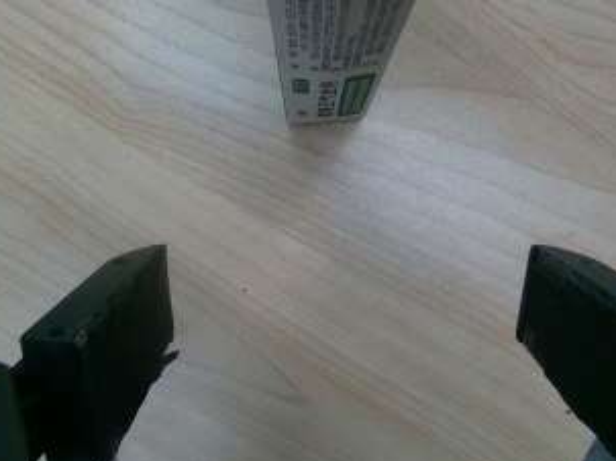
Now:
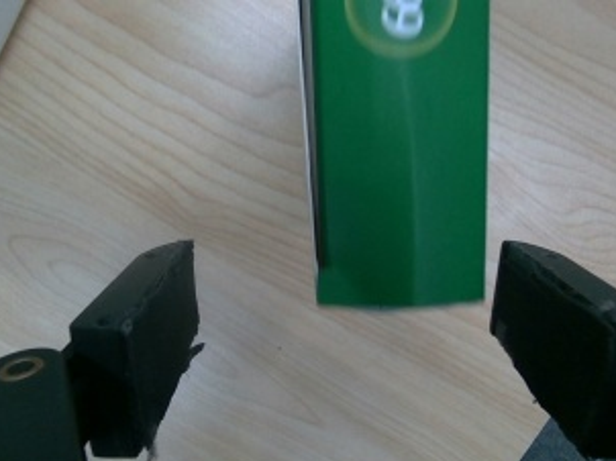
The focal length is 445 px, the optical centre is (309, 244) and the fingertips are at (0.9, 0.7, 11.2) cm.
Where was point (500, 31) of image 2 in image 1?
out of view
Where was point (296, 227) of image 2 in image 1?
[268, 123]
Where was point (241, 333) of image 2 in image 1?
[190, 269]
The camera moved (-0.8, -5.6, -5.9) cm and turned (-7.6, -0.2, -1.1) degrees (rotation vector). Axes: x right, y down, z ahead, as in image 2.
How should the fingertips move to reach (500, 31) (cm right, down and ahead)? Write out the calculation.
Match in image 1: out of view, so can't triangulate
Depth ≈ 20.0 cm
Right of the camera ≈ 8.7 cm
Down from the camera ≈ -9.7 cm
Offset = (right, down, depth) - fingertips = (8.7, -9.7, 20.0) - (0.9, 0.7, 11.2) = (7.8, -10.4, 8.8) cm
If I closed now, would that point be between the fingertips? no
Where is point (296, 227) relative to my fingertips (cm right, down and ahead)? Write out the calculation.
Match in image 1: (268, 123)
Lens distortion: small
Without the rotation = (268, 123) rotated by (7.6, 0.2, 1.1) degrees = (271, 56)
Parallax in y = 56 - 227 = -171 px
Pixels from centre = 56 - 244 = -188 px
Depth = (focal length · move down - pixels from centre · move ahead) / parallax = (445 · (-5.6) - (-188) · (-5.9)) / (-171) = (-2492 - 1109.2) / (-171) = -3601.2 / (-171) = 21.1 cm
Right of the camera = (x - centre x) · depth / focal length = (296 - 309) · 21.1 / 445 = -0.6 cm
Down from the camera = (y - centre y) · depth / focal length = (227 - 244) · 21.1 / 445 = -0.8 cm
Offset = (right, down, depth) - fingertips = (-0.6, -0.8, 21.1) - (0.9, 0.7, 11.2) = (-1.5, -1.5, 9.9) cm
If I closed now, would that point be between the fingertips? no
